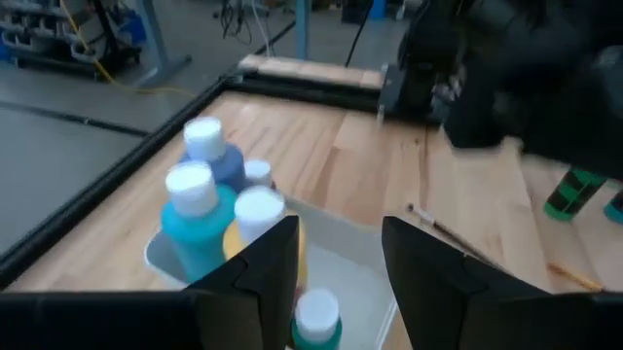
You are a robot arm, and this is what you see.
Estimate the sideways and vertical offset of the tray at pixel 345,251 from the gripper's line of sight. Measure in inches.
Right by 0.8 inches and down by 5.1 inches
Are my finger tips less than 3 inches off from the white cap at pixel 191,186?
No
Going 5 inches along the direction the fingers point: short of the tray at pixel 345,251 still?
Yes
